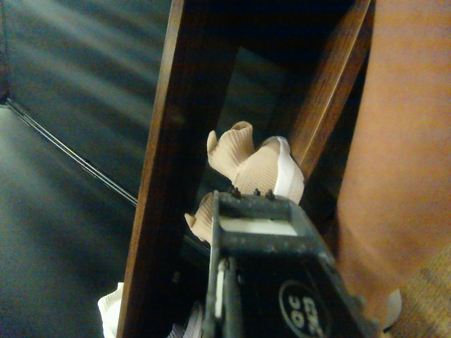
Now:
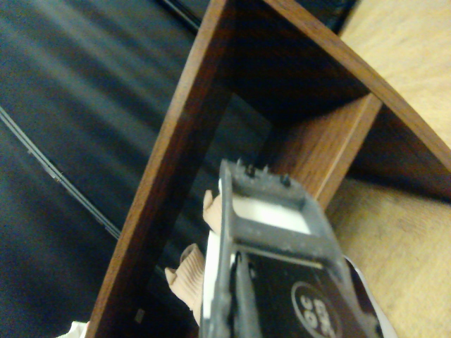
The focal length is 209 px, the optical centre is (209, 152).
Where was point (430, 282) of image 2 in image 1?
out of view
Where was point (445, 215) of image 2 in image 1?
out of view
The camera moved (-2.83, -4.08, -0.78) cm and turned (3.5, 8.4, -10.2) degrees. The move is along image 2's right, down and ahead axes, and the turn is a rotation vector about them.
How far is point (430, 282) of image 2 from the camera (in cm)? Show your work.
Same point in image 1: out of view, so can't triangulate
Depth by eye ≈ 16.3 cm
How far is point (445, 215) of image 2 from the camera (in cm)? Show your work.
Same point in image 1: out of view, so can't triangulate
Depth by eye ≈ 18.0 cm
